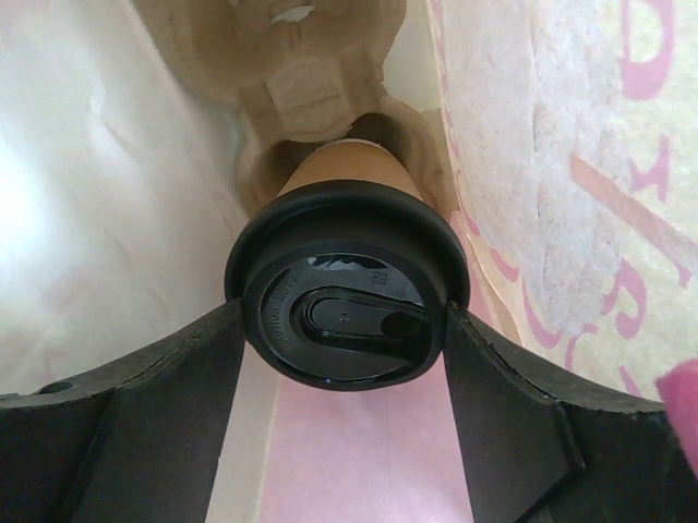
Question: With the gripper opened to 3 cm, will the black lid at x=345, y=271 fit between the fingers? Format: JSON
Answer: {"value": false}

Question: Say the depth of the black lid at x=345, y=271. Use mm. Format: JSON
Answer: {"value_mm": 135}

